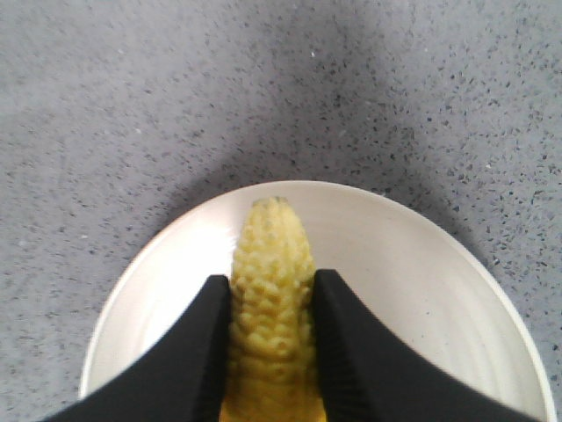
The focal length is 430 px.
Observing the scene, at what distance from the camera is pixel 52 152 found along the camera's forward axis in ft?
0.82

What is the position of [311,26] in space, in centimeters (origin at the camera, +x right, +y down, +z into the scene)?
(2.1, -8.8, 23.2)

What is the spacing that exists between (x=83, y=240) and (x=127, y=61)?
104mm

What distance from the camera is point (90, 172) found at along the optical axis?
244 mm

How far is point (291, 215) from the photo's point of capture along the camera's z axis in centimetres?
11.7

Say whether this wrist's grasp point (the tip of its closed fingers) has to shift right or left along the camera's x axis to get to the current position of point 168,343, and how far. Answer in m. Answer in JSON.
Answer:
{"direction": "left", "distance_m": 0.020}

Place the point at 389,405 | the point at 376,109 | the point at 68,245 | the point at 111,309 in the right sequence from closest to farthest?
the point at 389,405 → the point at 111,309 → the point at 376,109 → the point at 68,245

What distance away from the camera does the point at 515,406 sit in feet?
0.54

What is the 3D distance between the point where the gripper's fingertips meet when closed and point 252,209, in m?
0.03

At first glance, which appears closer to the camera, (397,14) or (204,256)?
(204,256)

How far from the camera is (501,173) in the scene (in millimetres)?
200

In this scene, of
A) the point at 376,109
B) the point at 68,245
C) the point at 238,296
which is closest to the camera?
the point at 238,296

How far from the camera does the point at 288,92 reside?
228 mm

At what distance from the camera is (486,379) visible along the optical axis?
16.9 centimetres

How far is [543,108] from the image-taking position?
0.655 feet

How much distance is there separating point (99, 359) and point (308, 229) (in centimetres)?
10.9

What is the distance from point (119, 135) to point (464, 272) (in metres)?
0.19

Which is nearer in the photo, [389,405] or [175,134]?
[389,405]

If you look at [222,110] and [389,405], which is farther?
[222,110]

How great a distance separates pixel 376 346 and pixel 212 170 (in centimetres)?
16.0

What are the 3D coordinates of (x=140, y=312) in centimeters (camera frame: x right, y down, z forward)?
(-6.0, 5.5, 19.9)

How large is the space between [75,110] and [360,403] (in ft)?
0.77

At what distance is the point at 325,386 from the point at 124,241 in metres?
0.16

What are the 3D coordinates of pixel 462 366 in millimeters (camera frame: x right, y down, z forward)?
(75, 69, 173)

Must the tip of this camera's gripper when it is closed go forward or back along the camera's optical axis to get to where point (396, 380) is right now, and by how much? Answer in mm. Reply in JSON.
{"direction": "back", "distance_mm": 51}

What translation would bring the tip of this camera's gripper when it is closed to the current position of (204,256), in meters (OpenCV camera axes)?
(-0.031, -0.001, 0.077)

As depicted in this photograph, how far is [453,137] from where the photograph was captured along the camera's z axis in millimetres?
208
